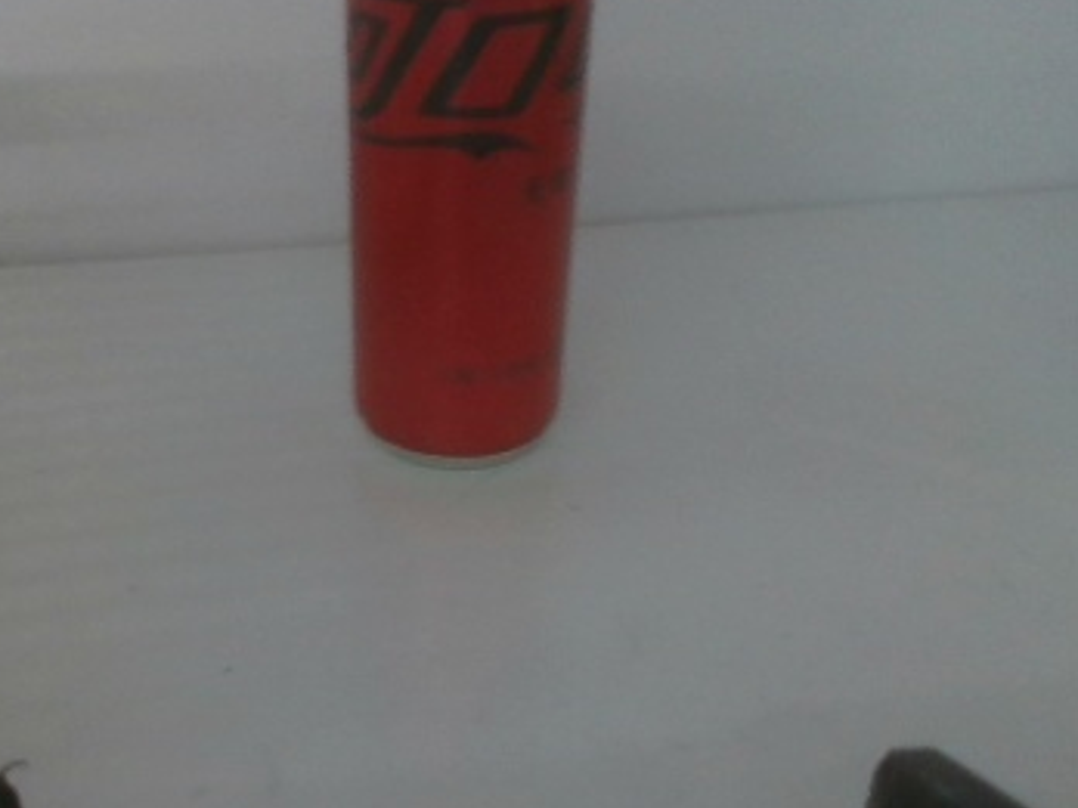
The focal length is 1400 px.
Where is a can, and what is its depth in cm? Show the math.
Pixel: (469, 205)
Endpoints: (351, 205), (574, 205)
Apparent span = 574 - 351 = 223 px
Actual span ≈ 5.2 cm
Distance = focal length × actual span / apparent span = 1400 × 5.2 / 223 = 32.6 cm
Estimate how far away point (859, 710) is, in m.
0.293
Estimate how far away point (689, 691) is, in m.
0.298
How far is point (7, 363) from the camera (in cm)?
41.8
